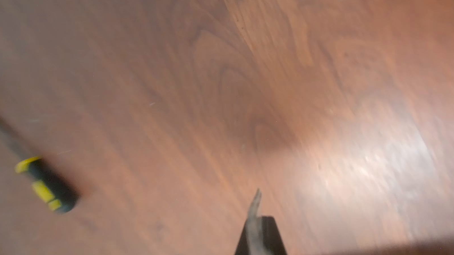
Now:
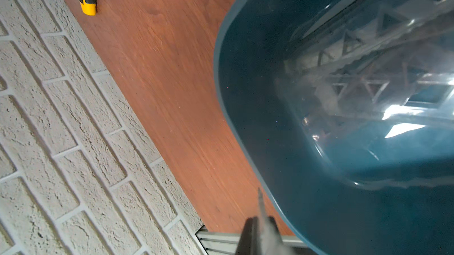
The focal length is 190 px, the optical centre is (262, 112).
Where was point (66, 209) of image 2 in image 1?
out of view
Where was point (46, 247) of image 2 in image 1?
out of view
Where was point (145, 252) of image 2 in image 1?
out of view
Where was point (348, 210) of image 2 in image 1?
out of view
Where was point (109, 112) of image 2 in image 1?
out of view
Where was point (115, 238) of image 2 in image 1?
out of view
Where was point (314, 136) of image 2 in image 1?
out of view
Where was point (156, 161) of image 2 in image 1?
out of view
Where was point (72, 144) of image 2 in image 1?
out of view
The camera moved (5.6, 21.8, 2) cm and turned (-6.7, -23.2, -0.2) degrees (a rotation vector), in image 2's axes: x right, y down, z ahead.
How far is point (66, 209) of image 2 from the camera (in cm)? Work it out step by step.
Same point in image 1: out of view, so can't triangulate
Depth: about 37.6 cm
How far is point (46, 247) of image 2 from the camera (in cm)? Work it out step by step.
Same point in image 1: out of view, so can't triangulate
Depth: about 34.9 cm
